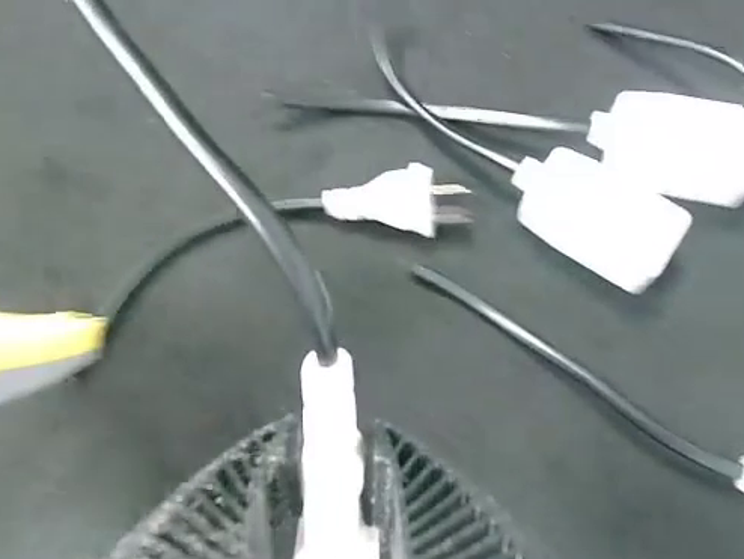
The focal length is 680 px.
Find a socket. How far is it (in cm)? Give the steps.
Position in the image: (600, 225)
Edges: (519, 167), (671, 259)
Size in pixels = sqrt((671 - 519)**2 + (259 - 167)**2) = 178 px
Real size ~ 6.5 cm
Distance = focal length * real size / size in pixels = 680 * 6.5 / 178 = 24.8 cm
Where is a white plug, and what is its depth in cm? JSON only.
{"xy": [332, 482], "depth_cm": 12.4}
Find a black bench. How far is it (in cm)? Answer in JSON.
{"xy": [36, 151], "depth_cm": 29.4}
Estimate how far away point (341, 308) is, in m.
0.261
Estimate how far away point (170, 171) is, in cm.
28.5
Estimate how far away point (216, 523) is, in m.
0.101
